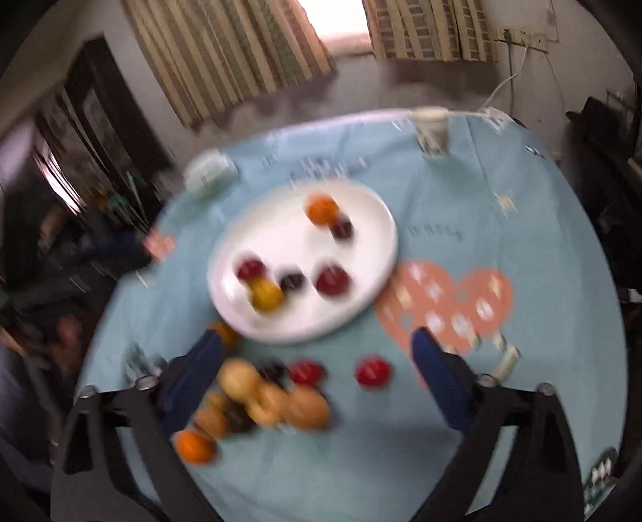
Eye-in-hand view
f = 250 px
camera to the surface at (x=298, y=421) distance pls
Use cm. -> 17.8 centimeters
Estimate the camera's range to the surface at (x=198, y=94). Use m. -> 0.901 meters
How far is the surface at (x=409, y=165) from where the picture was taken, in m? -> 0.384 meters
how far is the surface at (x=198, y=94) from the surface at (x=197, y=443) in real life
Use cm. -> 132.4 centimeters
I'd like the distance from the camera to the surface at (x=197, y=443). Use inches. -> 7.3 inches
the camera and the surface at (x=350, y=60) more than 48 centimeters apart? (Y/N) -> Y
